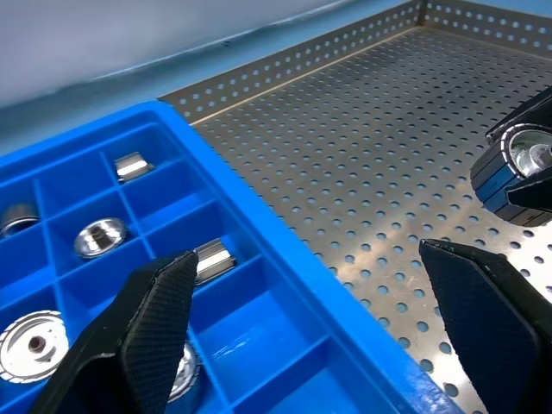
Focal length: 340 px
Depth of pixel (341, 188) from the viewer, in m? approximately 0.29 meters
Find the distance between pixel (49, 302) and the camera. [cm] approximately 19 centimeters
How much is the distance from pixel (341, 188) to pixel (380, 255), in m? approximately 0.07 meters
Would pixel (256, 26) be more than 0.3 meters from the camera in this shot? yep
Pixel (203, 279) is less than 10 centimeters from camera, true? nope
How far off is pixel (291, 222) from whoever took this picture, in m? approximately 0.26 meters
